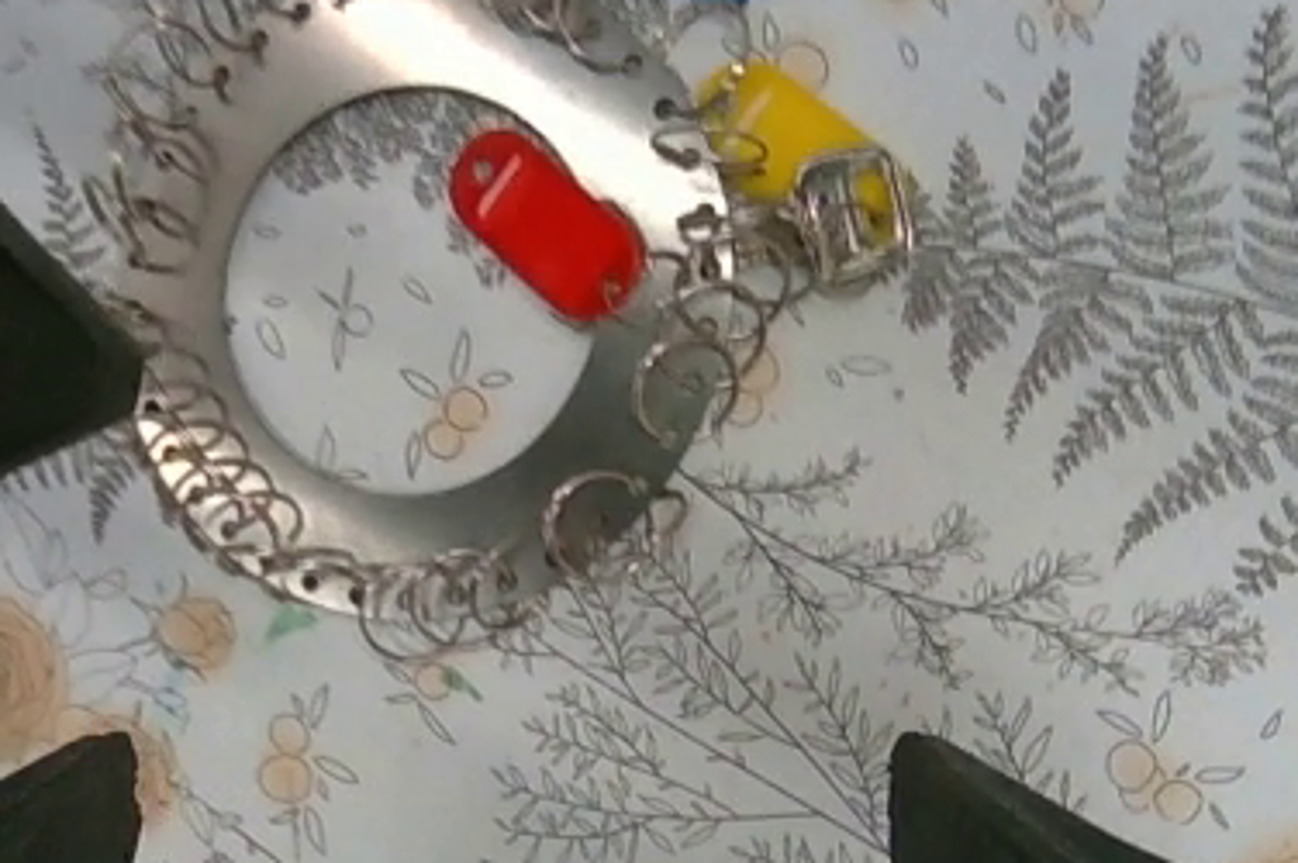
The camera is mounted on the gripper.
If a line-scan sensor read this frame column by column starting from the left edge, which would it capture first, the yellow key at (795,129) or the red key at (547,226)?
The red key.
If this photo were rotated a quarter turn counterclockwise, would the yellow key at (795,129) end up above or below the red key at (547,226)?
Above.
